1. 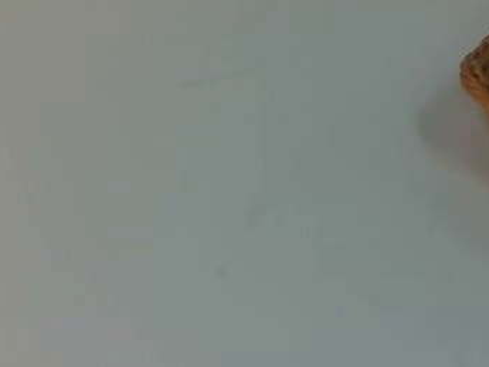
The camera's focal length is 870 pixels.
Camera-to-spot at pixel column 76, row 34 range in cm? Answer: 69.2
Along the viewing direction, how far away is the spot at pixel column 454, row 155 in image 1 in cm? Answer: 56.5
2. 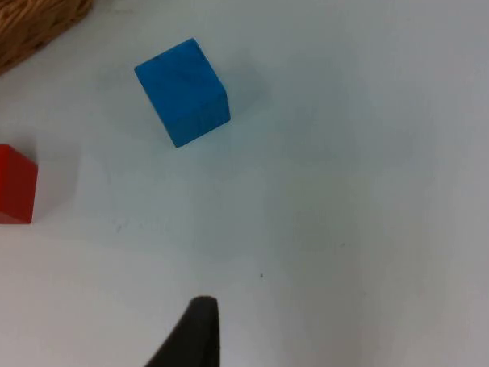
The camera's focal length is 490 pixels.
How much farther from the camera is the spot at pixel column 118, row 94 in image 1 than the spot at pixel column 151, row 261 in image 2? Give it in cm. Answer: 27.4
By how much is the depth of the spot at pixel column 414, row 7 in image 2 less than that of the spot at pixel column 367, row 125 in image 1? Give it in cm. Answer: 17.4
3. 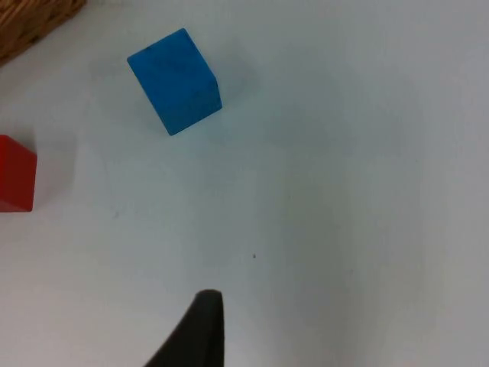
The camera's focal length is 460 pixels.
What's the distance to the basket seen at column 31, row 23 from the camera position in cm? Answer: 37.6
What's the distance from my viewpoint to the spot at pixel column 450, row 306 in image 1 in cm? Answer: 47.9
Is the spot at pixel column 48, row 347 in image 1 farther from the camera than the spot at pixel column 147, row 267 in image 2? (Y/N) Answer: Y.
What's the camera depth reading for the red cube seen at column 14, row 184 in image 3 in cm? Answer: 34.6
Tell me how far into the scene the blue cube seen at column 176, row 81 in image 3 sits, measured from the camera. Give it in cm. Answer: 34.2
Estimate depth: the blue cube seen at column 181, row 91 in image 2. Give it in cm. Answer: 35.0
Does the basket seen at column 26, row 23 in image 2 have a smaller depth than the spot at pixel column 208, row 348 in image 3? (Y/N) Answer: N.
